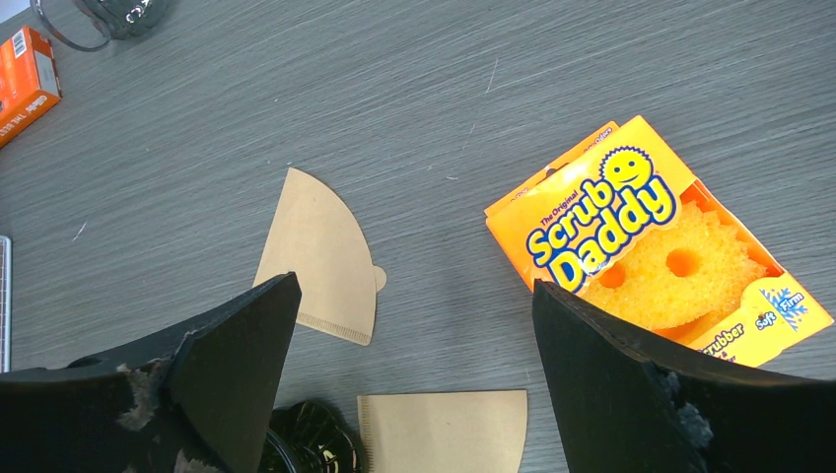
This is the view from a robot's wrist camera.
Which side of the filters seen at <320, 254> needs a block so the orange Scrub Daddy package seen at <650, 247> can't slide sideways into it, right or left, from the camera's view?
right
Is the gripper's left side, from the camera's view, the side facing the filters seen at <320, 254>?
yes
